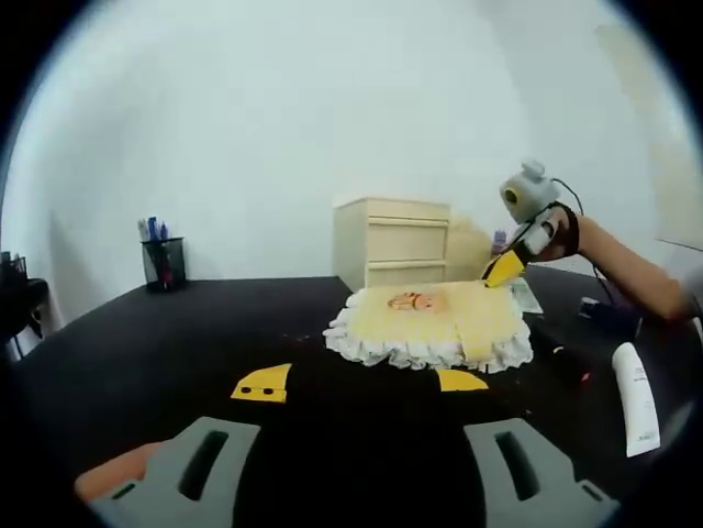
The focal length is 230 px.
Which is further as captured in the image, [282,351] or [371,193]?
[371,193]

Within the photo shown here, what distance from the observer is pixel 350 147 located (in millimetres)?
479

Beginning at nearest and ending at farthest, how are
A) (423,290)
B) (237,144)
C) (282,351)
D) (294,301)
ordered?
1. (282,351)
2. (423,290)
3. (294,301)
4. (237,144)

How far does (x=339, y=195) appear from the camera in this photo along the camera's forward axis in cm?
49.1

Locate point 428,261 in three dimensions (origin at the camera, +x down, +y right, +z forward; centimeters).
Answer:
(-0.3, 10.7, 33.2)

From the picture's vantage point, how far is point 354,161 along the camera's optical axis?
0.486m

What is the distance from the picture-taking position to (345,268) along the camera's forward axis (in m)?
0.418

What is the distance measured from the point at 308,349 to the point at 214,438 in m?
0.160

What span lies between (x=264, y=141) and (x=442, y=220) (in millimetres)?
397

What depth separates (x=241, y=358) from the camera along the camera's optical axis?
0.555 ft

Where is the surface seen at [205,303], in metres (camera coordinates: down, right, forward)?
(0.059, -0.226, 0.294)

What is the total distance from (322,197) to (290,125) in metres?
0.184

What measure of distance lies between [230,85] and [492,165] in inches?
30.18

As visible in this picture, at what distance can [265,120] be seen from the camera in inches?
16.46

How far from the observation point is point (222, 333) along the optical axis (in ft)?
0.682

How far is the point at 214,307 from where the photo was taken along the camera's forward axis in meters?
0.282

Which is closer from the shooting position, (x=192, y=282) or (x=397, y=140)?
(x=192, y=282)
